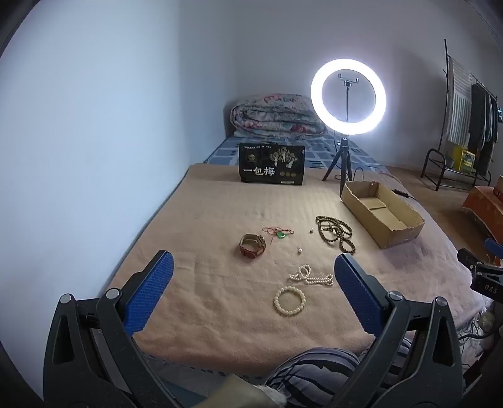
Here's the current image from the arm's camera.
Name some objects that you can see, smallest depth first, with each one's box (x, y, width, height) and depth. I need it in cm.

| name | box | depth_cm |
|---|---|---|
| white pearl necklace | [289, 264, 45, 23] | 36.6 |
| brown leather watch | [239, 234, 27, 25] | 42.9 |
| brown bead necklace | [316, 216, 40, 39] | 45.0 |
| open cardboard box | [342, 181, 82, 68] | 48.2 |
| ring light | [311, 59, 75, 76] | 53.4 |
| black snack bag | [239, 143, 66, 42] | 67.4 |

